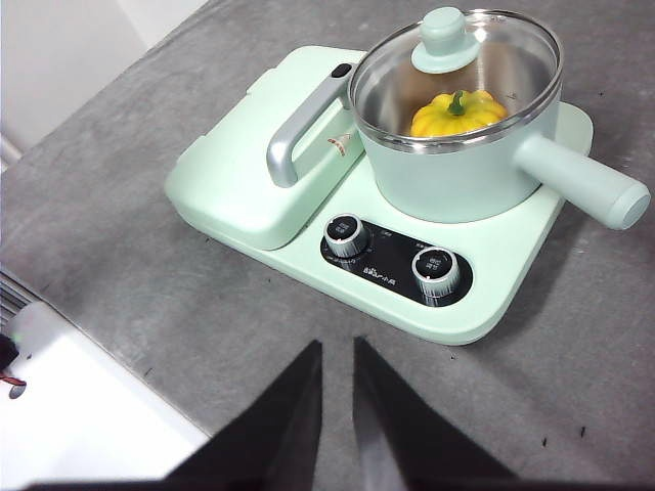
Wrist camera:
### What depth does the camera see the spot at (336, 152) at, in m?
0.429

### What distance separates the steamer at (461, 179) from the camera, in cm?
33.4

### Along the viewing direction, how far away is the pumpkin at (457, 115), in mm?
378

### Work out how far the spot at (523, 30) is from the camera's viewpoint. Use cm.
35.5

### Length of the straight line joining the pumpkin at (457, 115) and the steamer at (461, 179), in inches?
2.9

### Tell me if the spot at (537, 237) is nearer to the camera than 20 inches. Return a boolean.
True

